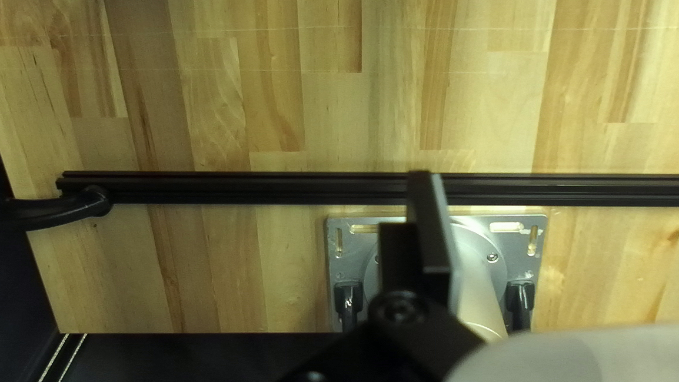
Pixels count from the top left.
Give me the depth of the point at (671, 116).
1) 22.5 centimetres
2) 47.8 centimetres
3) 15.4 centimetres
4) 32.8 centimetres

2) 47.8 centimetres

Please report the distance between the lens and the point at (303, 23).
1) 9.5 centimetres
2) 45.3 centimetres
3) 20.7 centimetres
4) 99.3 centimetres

2) 45.3 centimetres

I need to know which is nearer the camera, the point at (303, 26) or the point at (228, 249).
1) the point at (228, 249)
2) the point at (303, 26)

2) the point at (303, 26)

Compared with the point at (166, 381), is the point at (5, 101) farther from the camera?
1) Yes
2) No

2) No

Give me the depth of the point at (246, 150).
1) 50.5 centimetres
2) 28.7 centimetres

1) 50.5 centimetres

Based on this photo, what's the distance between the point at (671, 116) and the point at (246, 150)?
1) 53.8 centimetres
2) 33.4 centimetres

2) 33.4 centimetres

